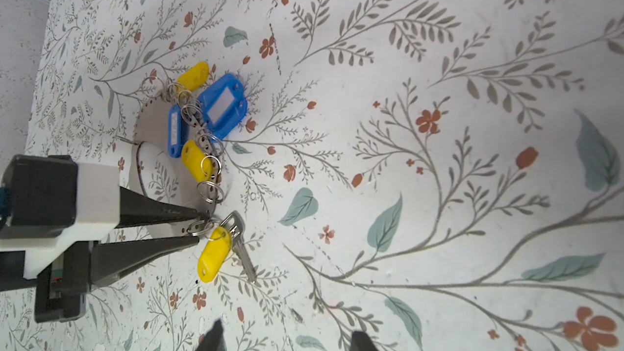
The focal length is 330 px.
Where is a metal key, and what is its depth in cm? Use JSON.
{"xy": [233, 224], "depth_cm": 25.9}
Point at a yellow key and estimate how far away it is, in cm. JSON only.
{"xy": [216, 250], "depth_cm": 26.0}
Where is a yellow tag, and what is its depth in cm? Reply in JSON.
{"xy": [200, 164], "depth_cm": 28.5}
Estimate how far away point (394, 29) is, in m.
0.20
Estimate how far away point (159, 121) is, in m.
0.35
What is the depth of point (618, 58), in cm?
13.7
